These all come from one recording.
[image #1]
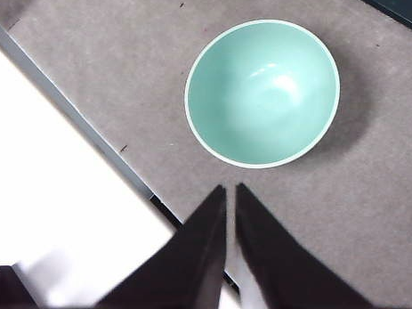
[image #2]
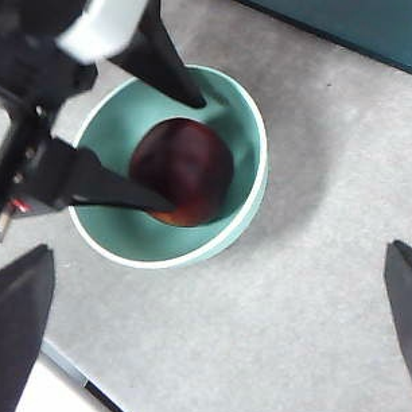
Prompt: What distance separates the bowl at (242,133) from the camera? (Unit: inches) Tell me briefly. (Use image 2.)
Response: Roughly 14.3 in.

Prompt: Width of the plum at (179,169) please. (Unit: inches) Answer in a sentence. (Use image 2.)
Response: It's about 2.3 in across.

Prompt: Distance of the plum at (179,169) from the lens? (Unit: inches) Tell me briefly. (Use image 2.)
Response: 12.8 in.

